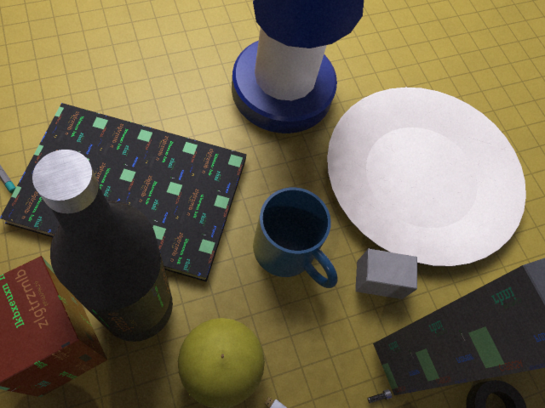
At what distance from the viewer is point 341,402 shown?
0.513m

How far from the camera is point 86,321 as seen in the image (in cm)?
48.7

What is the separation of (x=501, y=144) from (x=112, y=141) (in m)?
0.485

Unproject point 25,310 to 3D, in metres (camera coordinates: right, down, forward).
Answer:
(-0.198, 0.086, 0.394)

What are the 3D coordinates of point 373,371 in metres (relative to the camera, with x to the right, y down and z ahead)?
(0.106, 0.177, 0.530)

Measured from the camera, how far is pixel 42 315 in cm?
39.4

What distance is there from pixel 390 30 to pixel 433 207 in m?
0.285

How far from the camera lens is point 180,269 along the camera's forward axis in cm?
53.3

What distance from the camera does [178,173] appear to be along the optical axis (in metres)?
0.580

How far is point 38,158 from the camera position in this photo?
56.7 centimetres

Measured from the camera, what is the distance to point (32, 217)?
1.763 ft

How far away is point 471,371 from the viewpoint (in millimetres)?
368

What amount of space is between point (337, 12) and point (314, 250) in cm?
22.6

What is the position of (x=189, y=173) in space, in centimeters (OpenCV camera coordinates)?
(-9.8, -3.5, 58.2)

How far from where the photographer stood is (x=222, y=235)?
1.878 feet

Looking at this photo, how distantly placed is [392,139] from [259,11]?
0.265 m
